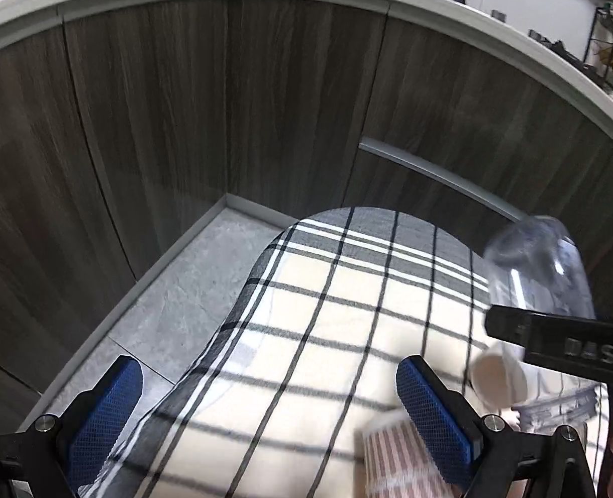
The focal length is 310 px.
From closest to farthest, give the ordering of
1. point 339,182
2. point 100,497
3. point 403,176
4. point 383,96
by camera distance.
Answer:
1. point 100,497
2. point 383,96
3. point 403,176
4. point 339,182

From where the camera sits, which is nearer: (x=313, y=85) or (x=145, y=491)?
(x=145, y=491)

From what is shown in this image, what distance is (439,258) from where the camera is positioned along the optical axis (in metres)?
0.390

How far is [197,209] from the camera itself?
88.1 cm

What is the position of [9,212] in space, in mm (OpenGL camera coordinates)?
(-445, 68, -301)

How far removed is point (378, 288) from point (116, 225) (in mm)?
548

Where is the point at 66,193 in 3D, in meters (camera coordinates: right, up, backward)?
(-0.411, 0.106, -0.410)

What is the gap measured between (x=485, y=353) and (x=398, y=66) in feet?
1.881

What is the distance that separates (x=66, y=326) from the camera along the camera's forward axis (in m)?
0.499

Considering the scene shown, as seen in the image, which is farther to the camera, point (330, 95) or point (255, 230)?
point (255, 230)

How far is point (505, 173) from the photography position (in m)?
0.598

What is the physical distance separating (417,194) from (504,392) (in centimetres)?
58.4

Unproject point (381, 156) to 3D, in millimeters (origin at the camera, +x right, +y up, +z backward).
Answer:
(186, 226, -718)

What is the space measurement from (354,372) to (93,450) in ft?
0.788

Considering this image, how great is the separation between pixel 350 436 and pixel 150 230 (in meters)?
0.670

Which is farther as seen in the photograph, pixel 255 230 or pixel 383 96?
pixel 255 230

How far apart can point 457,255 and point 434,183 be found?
35.5 centimetres

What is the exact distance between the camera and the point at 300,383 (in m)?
0.250

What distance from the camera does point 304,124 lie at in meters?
0.742

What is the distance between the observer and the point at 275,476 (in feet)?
0.624

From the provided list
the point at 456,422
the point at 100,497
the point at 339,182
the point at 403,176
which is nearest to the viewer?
the point at 456,422

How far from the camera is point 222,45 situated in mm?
631

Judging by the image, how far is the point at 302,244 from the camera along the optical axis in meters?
0.363
